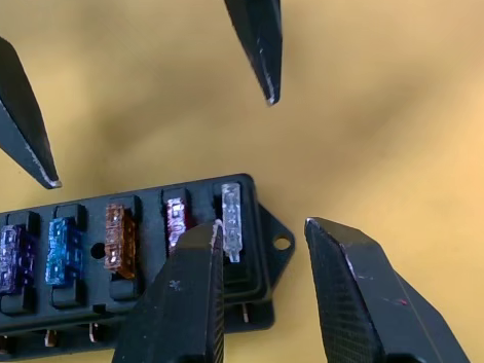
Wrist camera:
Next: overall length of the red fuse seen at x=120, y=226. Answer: 20 millimeters
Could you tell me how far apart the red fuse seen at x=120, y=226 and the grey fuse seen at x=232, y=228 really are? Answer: 32 millimeters
